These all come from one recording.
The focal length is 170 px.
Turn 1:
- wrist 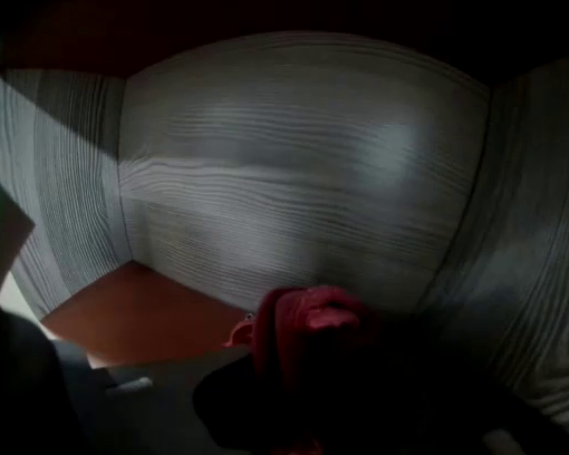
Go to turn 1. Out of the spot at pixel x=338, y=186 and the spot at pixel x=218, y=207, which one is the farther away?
It would be the spot at pixel x=218, y=207.
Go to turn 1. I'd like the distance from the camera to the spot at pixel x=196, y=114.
4 inches.
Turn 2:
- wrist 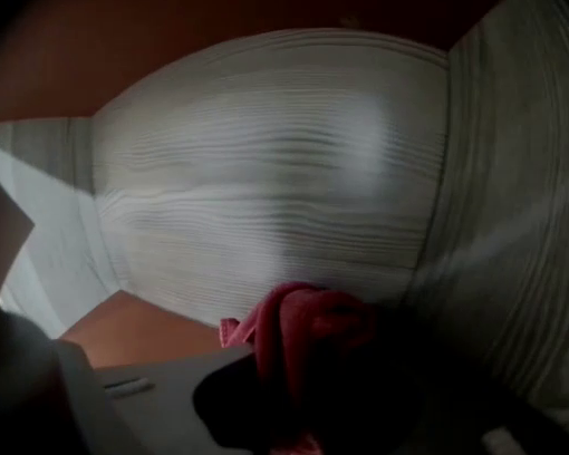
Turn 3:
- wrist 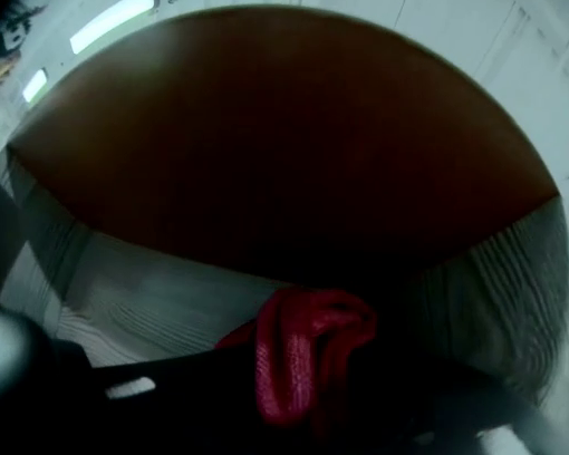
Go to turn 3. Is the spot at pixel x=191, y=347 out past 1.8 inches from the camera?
yes
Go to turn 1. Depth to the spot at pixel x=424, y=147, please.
That's 3 inches.
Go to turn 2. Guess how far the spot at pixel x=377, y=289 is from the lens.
Its depth is about 3 inches.
